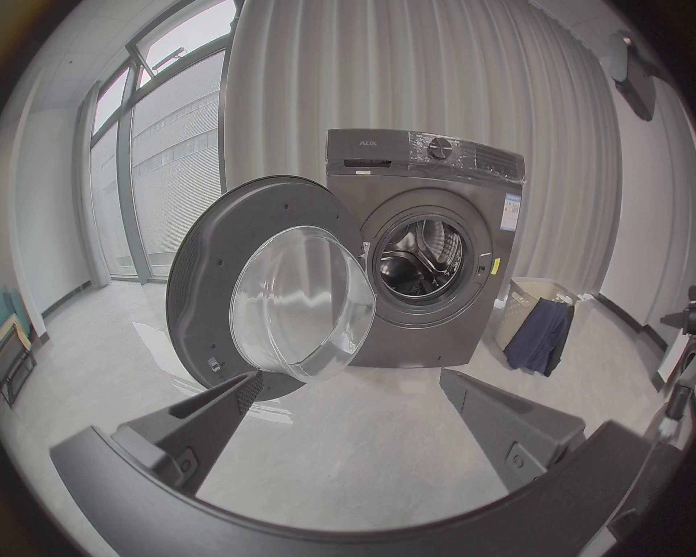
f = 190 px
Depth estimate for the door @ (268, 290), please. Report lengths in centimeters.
Roughly 26.4 cm.

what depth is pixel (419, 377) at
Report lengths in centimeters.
Roughly 69.0 cm.

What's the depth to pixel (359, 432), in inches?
Roughly 19.6 in.

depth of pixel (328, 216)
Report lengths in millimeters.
Roughly 353 mm.

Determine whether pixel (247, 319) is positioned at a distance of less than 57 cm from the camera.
Yes.

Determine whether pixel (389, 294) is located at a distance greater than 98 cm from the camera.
No.

